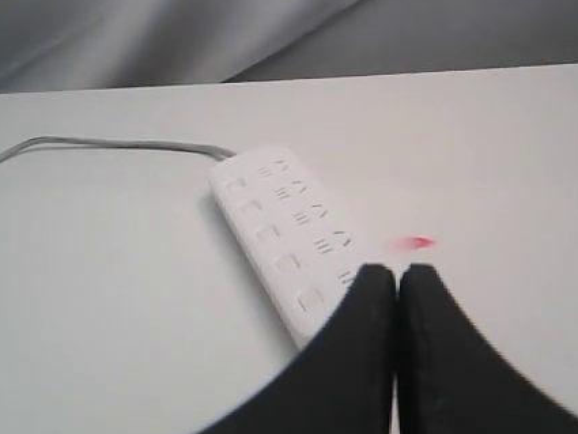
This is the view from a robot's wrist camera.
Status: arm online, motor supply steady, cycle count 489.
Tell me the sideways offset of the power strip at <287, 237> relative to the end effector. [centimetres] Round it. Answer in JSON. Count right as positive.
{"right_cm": -7}
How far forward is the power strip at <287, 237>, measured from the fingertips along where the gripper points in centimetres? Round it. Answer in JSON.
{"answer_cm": 31}
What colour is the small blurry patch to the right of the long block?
Red
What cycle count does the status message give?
The cycle count is 489.
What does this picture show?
A long block that looks like a power strip, with a cable running from one end, lies on a pale flat surface in front of a dark gripper.
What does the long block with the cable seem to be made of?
Hard plastic
